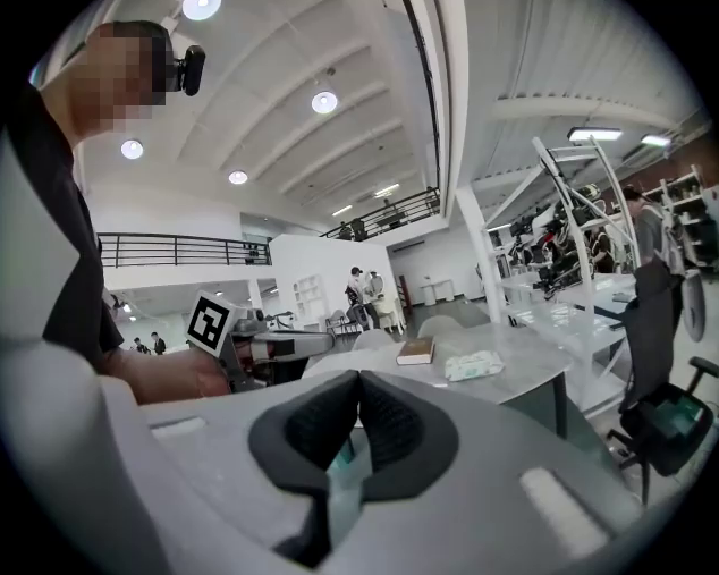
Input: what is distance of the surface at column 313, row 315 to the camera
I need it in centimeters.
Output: Estimated at 487.5 cm.
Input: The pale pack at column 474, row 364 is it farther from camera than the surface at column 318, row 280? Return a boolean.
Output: False
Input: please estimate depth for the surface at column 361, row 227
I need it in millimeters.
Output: 6100 mm from the camera.
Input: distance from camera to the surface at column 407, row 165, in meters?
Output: The camera is 6.446 m from the surface at column 407, row 165.
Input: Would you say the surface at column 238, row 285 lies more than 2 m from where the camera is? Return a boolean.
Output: True
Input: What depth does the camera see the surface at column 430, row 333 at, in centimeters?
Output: Looks like 120.0 cm.
